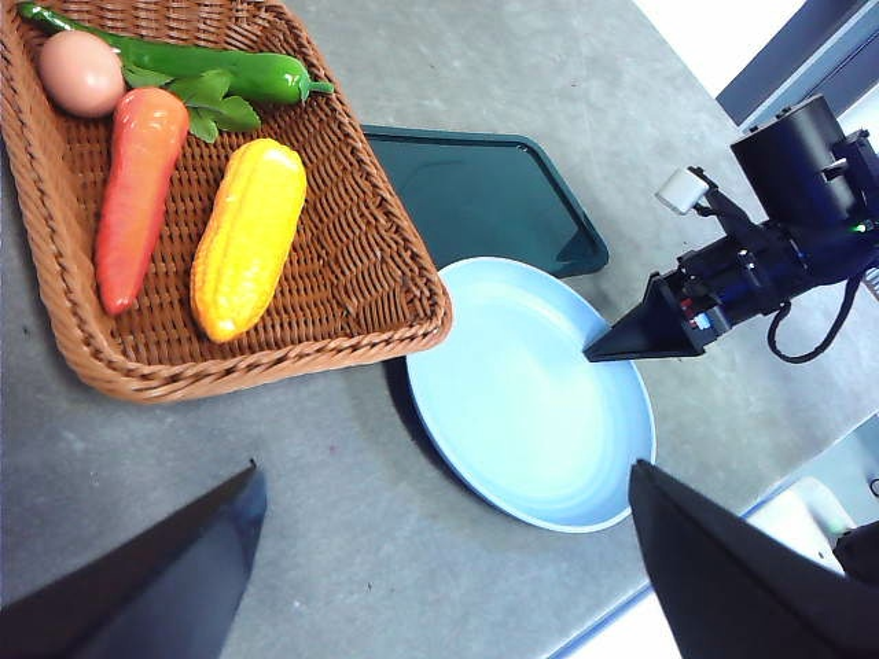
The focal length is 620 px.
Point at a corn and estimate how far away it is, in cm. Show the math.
Location: (246, 238)
Edge pixels: (206, 227), (287, 256)
Apparent size = √((287 - 206)² + (256 - 227)²) = 86 px
True size ≈ 4.4 cm
Depth = focal length · true size / apparent size = 620 · 4.4 / 86 = 31.7 cm
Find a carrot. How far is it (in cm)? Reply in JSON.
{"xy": [139, 191], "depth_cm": 32.5}
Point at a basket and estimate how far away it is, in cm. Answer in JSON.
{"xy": [364, 260], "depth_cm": 39.0}
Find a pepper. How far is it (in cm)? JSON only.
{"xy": [231, 66], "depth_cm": 39.8}
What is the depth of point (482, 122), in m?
0.623
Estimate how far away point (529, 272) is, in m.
0.489
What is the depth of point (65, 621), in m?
0.072
